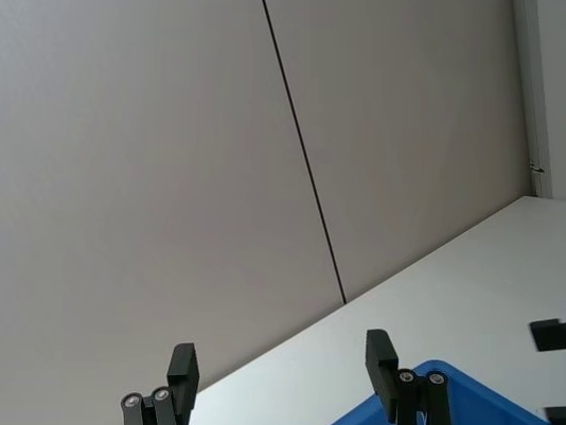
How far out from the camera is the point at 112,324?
1.482ft

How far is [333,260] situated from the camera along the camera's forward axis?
594 millimetres

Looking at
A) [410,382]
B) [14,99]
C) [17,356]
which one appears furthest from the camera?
[17,356]

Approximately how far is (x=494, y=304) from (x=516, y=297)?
3.0 cm

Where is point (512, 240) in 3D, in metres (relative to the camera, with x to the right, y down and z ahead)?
(0.353, 0.042, 0.653)

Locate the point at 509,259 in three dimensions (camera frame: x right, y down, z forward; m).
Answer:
(0.323, 0.067, 0.605)

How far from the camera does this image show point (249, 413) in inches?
17.93

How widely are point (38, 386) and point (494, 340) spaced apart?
1.604 feet

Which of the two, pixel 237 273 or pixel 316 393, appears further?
pixel 237 273

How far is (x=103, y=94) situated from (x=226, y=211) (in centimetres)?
18.5

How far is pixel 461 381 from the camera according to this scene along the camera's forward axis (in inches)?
13.17

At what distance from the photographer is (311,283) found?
1.898ft

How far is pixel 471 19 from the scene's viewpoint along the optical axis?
65.2cm

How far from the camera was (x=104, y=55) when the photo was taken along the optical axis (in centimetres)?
41.0

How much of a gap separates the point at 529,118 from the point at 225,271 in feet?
1.935

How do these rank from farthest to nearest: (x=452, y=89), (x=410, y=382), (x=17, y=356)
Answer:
(x=452, y=89)
(x=17, y=356)
(x=410, y=382)

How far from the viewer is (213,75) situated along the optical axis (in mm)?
469

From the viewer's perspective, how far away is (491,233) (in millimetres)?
685

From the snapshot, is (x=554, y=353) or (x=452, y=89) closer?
(x=554, y=353)

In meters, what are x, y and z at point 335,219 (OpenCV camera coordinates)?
(0.072, 0.010, 0.584)

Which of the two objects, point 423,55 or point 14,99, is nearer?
point 14,99

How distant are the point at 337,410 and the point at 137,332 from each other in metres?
0.234

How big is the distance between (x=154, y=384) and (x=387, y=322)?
297 millimetres
